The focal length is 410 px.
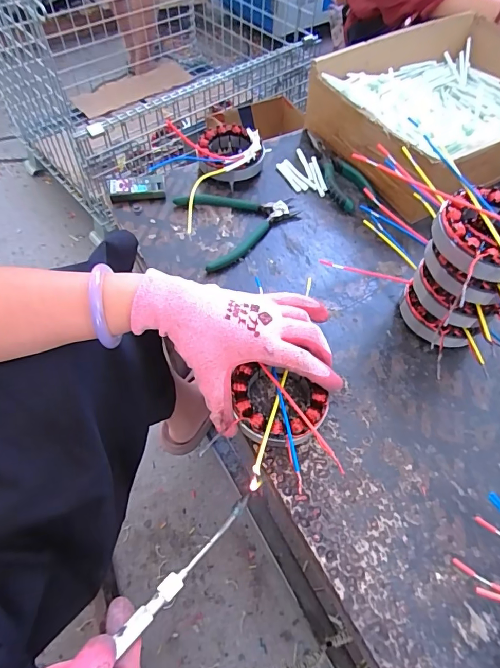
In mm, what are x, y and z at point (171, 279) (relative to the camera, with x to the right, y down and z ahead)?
(-63, -44, 335)

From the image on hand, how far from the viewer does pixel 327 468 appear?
35.0cm

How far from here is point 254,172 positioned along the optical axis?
529 mm

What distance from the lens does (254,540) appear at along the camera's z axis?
81.1 centimetres

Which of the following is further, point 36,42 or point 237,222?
point 36,42

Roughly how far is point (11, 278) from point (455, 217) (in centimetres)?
36.6

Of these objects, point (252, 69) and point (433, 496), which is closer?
point (433, 496)

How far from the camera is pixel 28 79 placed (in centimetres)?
110.2

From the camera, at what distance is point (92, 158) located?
38.14 inches

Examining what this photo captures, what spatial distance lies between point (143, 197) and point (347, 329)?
0.30 metres

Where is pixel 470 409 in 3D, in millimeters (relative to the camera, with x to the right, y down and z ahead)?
(210, 72, 384)

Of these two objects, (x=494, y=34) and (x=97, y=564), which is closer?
(x=97, y=564)

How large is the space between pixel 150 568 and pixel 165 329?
652mm

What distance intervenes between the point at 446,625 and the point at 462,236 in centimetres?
29.2

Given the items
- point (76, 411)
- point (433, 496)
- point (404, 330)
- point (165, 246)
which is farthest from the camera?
point (165, 246)

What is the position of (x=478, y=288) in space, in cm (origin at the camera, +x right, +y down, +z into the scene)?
(19.4, -3.8, 34.4)

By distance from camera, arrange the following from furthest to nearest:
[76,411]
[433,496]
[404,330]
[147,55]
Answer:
[147,55] → [404,330] → [76,411] → [433,496]

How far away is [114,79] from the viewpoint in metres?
1.51

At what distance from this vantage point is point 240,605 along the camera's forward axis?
2.471 feet

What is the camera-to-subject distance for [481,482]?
0.35 meters

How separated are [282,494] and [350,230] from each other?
0.32m

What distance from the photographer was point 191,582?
2.541ft

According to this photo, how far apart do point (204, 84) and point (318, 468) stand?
1016 millimetres
